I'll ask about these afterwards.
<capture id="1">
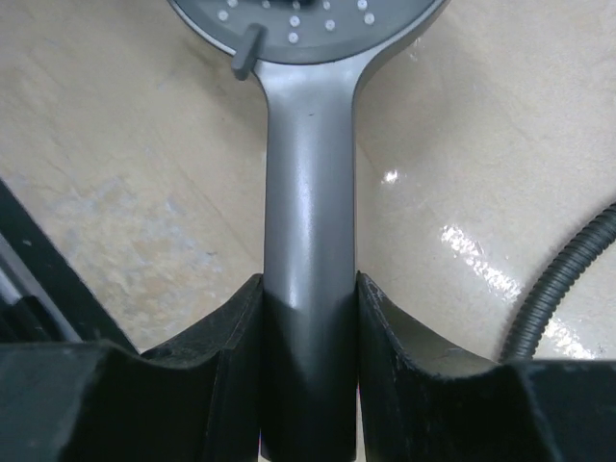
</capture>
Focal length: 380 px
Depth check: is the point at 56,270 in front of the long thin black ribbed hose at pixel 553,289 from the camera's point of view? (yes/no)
no

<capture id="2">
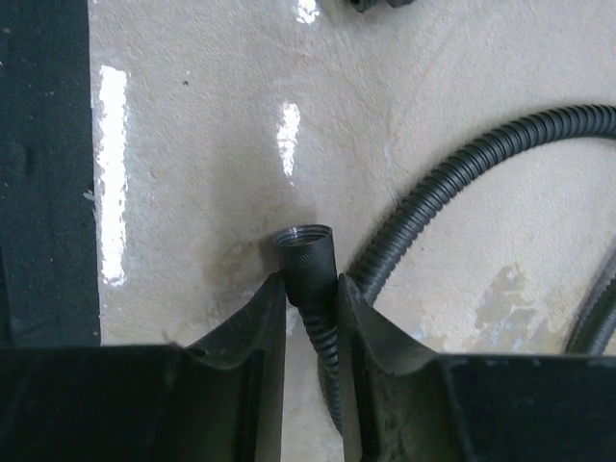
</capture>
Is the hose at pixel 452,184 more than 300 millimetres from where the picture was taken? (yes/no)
no

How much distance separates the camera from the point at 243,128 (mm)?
roughly 131 millimetres

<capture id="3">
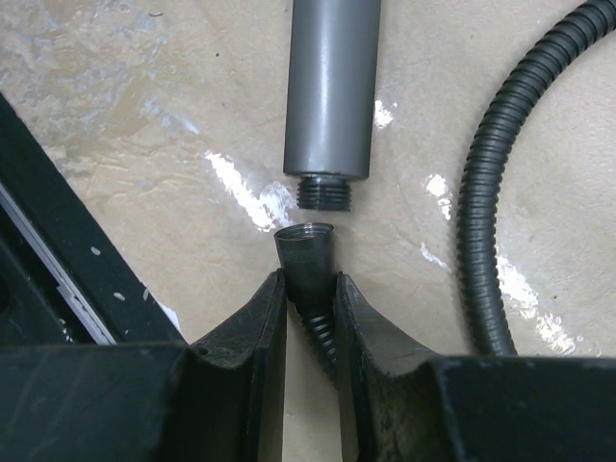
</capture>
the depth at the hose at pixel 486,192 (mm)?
roughly 132 millimetres

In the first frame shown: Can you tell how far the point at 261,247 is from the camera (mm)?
roughly 223 millimetres

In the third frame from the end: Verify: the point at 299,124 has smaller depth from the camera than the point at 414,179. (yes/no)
yes

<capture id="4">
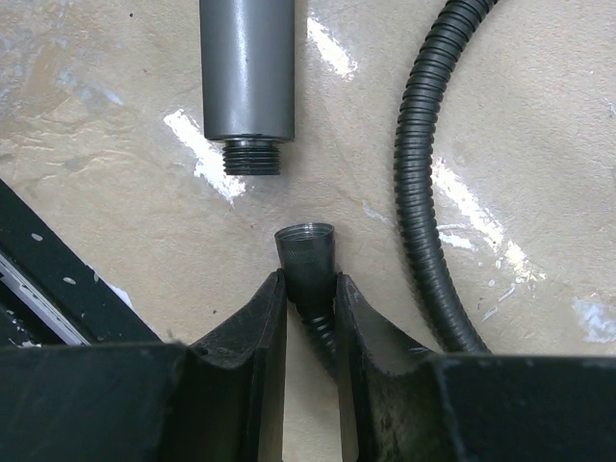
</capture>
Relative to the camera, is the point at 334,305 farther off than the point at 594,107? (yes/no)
no

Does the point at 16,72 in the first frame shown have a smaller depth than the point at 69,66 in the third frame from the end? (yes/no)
no

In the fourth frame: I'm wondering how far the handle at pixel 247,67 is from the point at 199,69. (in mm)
roughly 35 millimetres

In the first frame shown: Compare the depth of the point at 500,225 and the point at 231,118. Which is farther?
the point at 231,118

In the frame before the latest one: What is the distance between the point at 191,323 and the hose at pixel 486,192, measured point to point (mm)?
roughly 130 millimetres

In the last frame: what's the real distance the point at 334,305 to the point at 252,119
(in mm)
roughly 65 millimetres

